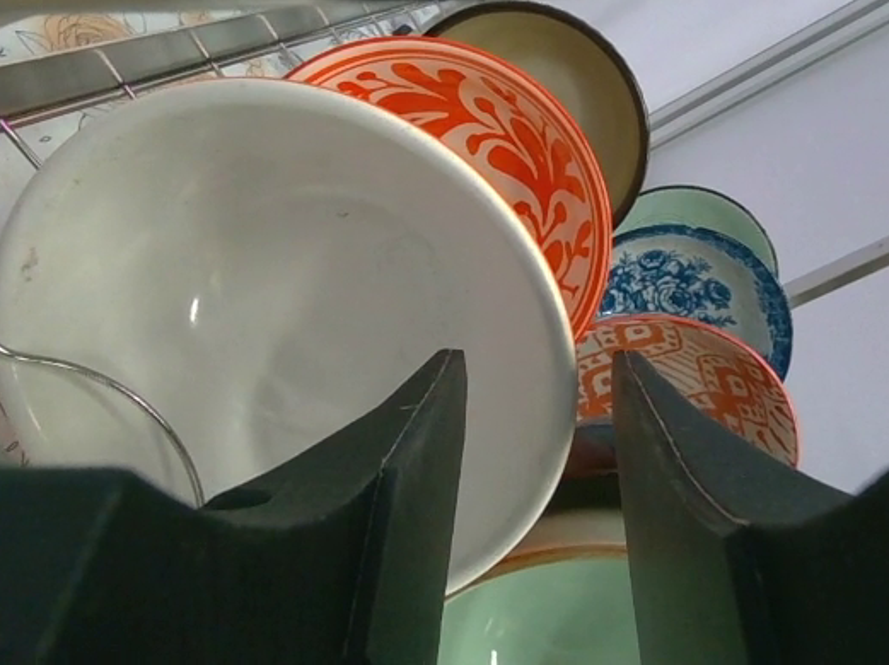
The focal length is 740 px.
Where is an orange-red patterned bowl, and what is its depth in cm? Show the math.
Location: (424, 77)
Edges: (367, 40), (608, 254)
Size in pixels = √((608 − 367)² + (254 − 40)²) = 322 px
Actual size ≈ 9.0 cm
Distance = focal length × actual size ÷ size in pixels = 740 × 9.0 ÷ 322 = 20.7 cm
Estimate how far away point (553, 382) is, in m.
0.144
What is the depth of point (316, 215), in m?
0.160
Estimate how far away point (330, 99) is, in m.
0.130
